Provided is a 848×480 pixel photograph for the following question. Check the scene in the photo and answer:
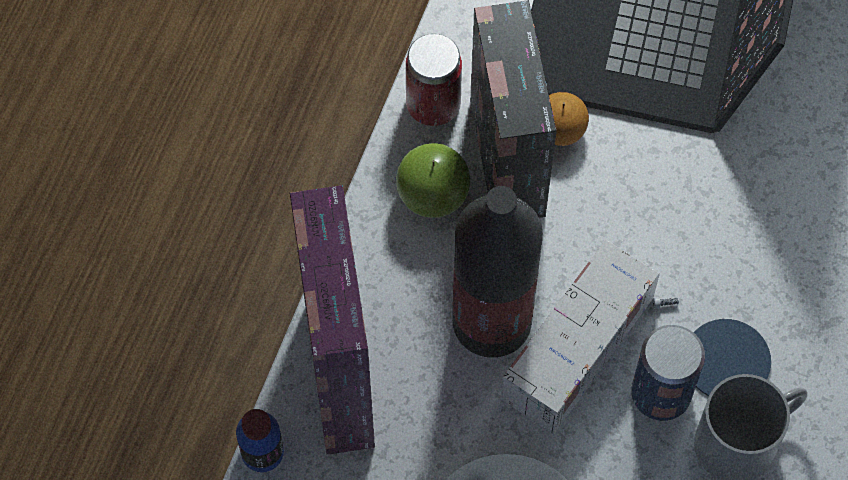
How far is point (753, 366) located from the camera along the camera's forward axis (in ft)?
7.43

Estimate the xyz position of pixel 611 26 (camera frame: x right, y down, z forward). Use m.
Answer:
(0.220, -0.250, 2.430)

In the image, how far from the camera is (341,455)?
7.306 ft

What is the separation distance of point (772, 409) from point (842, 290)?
19.2cm

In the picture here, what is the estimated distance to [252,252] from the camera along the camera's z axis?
10.224 feet

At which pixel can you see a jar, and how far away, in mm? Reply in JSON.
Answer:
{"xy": [433, 79], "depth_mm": 2288}

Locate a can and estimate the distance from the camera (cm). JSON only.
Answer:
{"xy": [667, 372], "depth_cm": 213.6}

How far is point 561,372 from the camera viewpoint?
86.30 inches

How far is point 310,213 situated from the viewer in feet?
6.63

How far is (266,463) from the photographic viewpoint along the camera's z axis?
2.19m

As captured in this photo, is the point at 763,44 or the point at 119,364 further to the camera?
the point at 119,364

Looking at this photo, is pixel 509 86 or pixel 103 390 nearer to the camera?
pixel 509 86

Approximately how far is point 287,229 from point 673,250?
3.090ft

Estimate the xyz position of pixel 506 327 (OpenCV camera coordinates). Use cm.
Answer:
(8.7, 9.3, 219.7)

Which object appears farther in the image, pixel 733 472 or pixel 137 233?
pixel 137 233

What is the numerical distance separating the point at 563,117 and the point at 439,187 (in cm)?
16.9

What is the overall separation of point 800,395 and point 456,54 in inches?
20.84

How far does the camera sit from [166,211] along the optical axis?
10.316 ft

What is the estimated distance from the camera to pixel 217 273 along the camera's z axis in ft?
10.18
